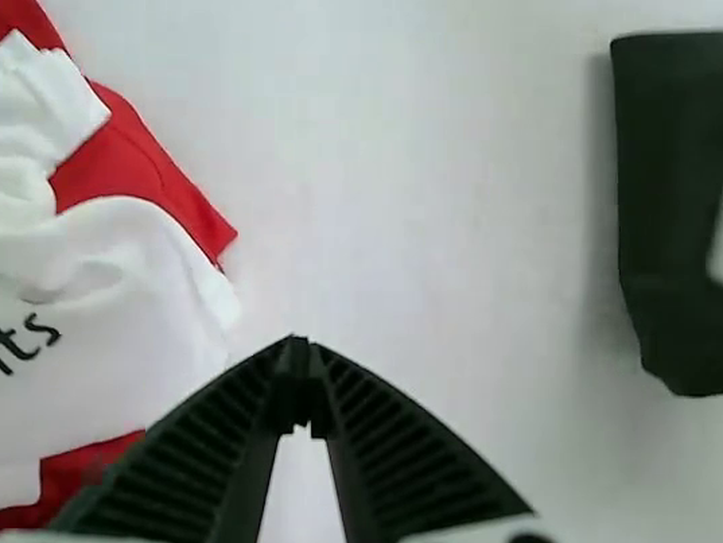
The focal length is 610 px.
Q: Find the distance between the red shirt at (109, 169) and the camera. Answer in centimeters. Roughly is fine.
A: 23 centimeters
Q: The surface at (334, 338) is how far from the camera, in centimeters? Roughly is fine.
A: 26 centimeters
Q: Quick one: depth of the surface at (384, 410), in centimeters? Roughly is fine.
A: 11 centimeters
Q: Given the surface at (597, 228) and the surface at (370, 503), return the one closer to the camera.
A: The surface at (370, 503)
